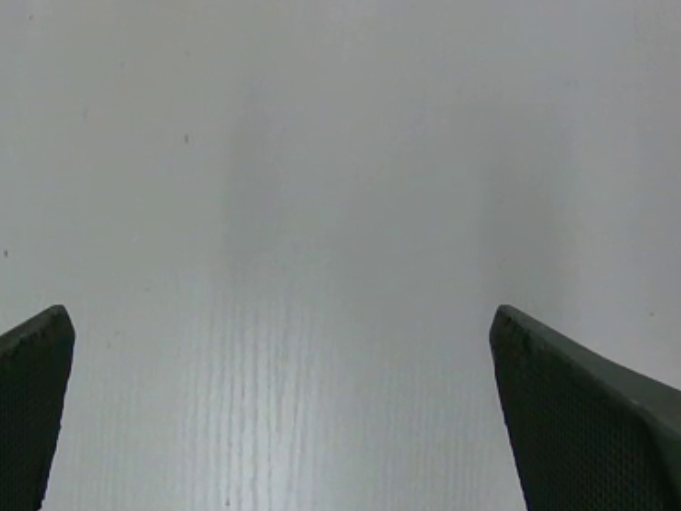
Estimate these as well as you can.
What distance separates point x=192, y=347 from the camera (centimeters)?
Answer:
Roughly 34.1 centimetres.
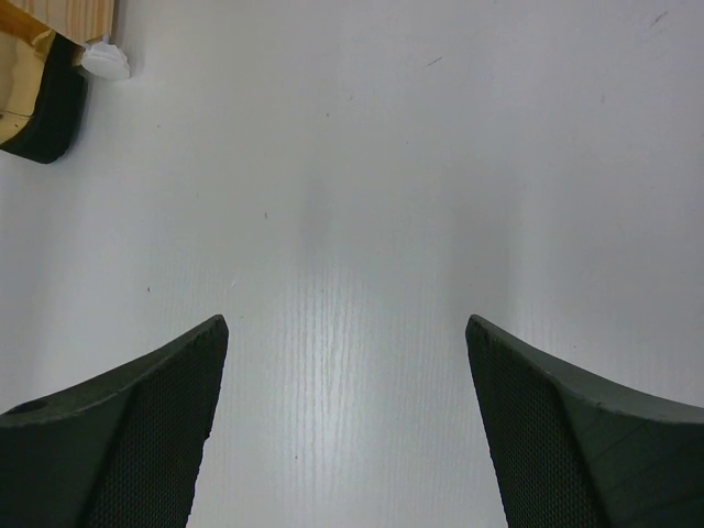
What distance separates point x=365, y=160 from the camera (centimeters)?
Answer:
Roughly 30.7 centimetres.
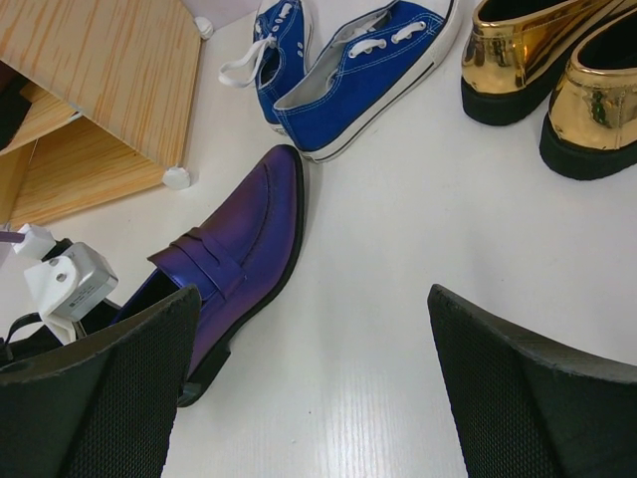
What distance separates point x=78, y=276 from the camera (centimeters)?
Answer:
Roughly 25.7 centimetres.
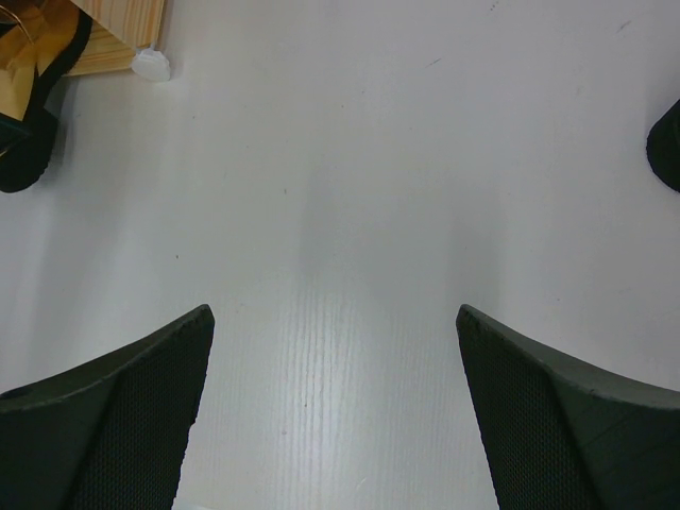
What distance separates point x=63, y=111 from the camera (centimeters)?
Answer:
Roughly 45.8 centimetres.
